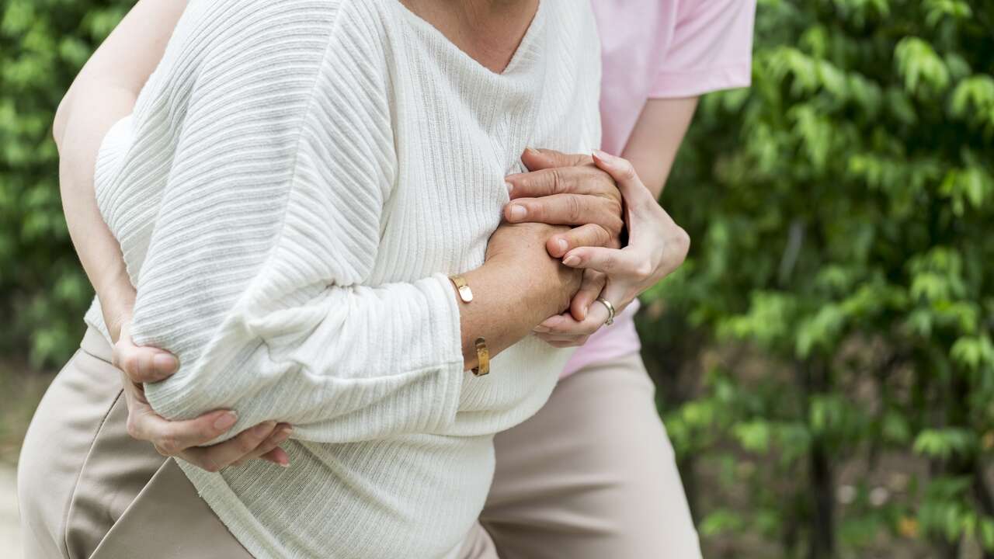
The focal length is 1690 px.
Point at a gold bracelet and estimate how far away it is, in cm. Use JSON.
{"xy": [479, 340], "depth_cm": 130.2}
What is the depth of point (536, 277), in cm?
135.4
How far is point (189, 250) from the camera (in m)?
1.182
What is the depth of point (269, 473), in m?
1.313
